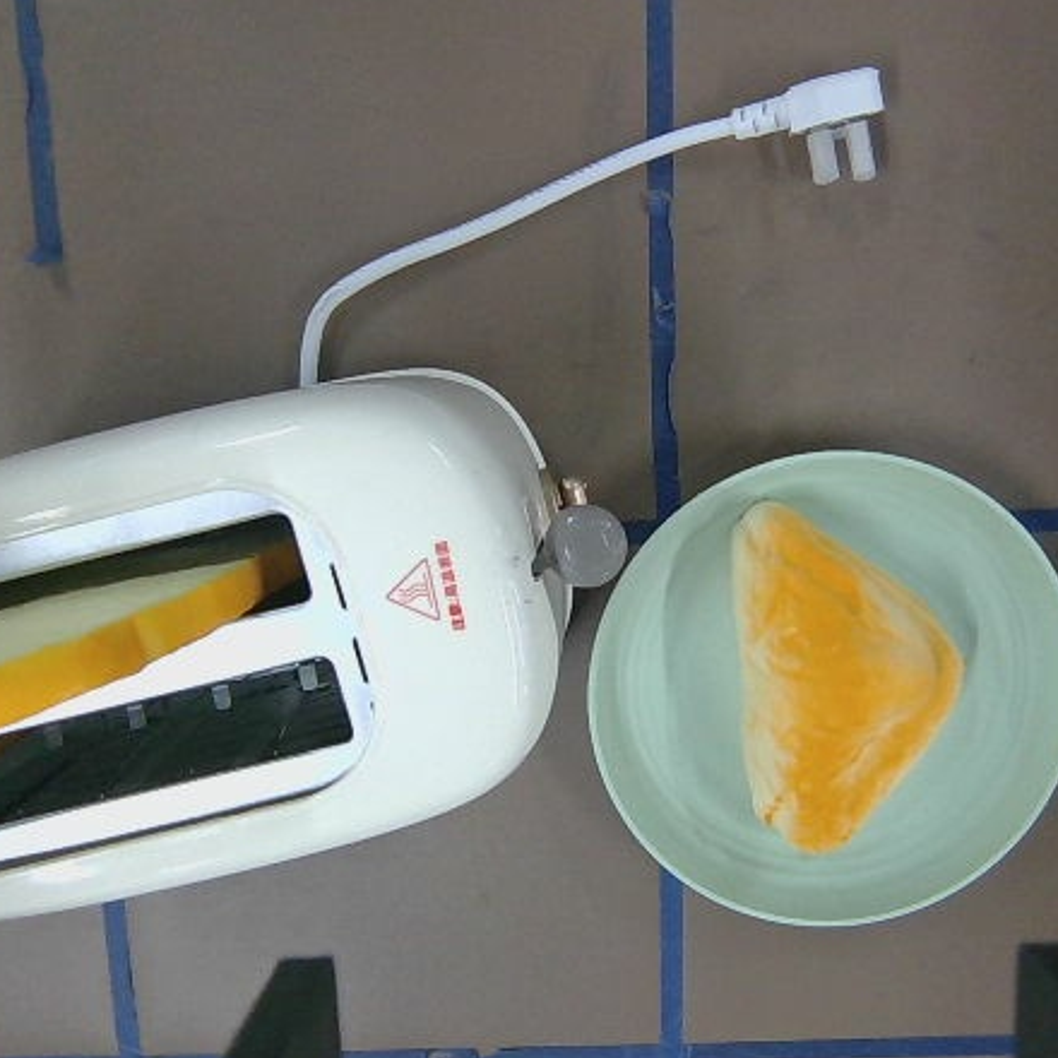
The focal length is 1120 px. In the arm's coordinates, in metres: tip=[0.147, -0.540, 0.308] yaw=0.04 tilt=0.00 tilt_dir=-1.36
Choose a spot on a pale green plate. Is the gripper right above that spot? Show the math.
Pale green plate: at (664, 688)
Spot straight below the gripper: (617, 628)
Gap right in the picture ≈ 0.020 m
Gap up in the picture ≈ -0.029 m
Picture right, in the arm's axes = (cos(yaw), sin(yaw)) = (cos(0.04), sin(0.04)) = (0.999, 0.040)
Picture up, in the arm's axes = (-sin(yaw), cos(yaw)) = (-0.040, 0.999)
Move = gap right × picture right + gap up × picture up = 0.020 × (0.999, 0.040) + (-0.029) × (-0.040, 0.999) = (0.021, -0.028) m
Goal = tip + move = (0.147, -0.540) + (0.021, -0.028) = (0.168, -0.568) m
Length of the move = √(0.021² + (-0.028)²) = 0.035 m
Lined up (within 0.02 m)? 0.035 ≥ 0.02, so no
